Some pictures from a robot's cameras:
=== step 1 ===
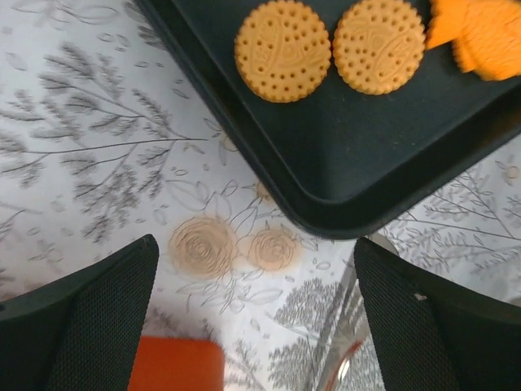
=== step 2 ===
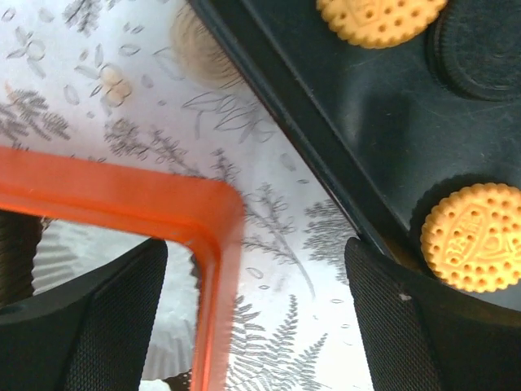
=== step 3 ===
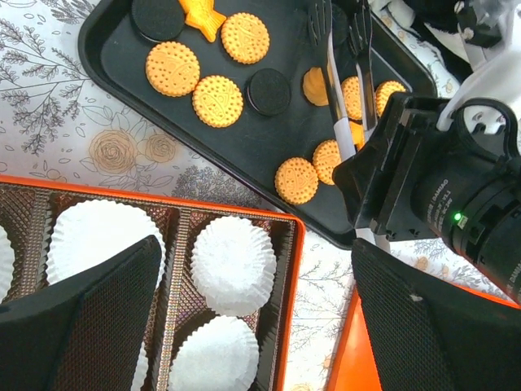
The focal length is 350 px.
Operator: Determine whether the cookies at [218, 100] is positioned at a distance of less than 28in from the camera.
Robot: yes
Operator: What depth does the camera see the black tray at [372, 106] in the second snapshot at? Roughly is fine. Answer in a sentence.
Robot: The camera's distance to the black tray at [372, 106] in the second snapshot comes out to 6in.
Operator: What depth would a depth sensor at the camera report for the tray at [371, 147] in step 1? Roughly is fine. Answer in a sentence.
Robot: The photo places the tray at [371, 147] in step 1 at a depth of 8in.
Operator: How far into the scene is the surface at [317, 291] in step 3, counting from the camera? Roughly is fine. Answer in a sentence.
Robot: The range from the camera to the surface at [317, 291] in step 3 is 15in.
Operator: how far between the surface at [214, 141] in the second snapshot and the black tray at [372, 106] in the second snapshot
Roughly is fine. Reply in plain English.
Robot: Straight-line distance, the surface at [214, 141] in the second snapshot to the black tray at [372, 106] in the second snapshot: 3in.
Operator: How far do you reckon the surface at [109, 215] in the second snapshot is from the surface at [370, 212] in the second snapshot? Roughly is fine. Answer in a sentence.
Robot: Taking depth into account, the surface at [109, 215] in the second snapshot and the surface at [370, 212] in the second snapshot are 4in apart.
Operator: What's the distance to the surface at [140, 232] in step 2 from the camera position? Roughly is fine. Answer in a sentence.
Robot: The camera sees the surface at [140, 232] in step 2 at a depth of 5in.
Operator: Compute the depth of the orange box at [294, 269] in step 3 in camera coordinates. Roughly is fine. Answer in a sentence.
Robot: The depth of the orange box at [294, 269] in step 3 is 13in.
